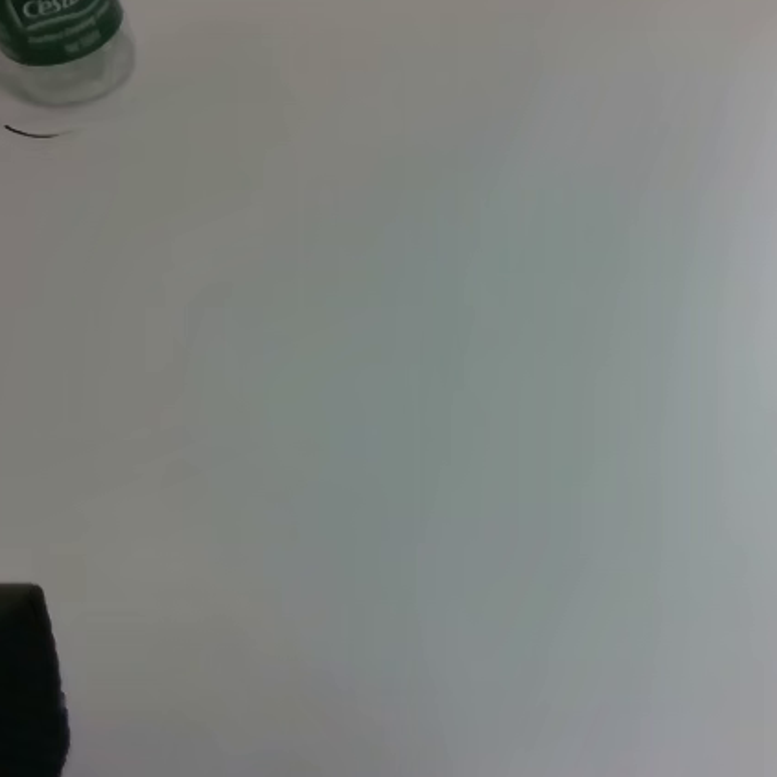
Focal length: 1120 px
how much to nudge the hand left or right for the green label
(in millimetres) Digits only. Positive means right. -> -171
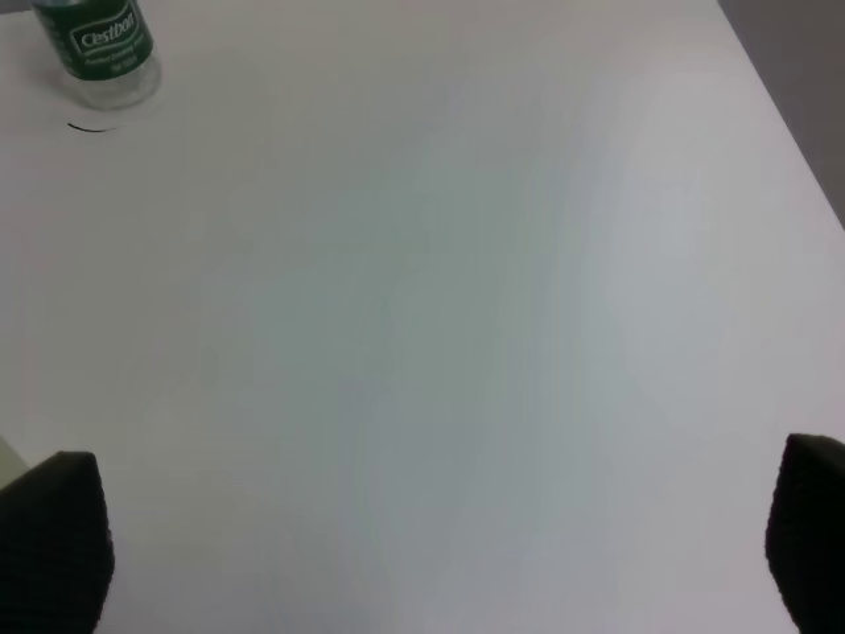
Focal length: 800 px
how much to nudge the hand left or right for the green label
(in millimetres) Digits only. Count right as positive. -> -171
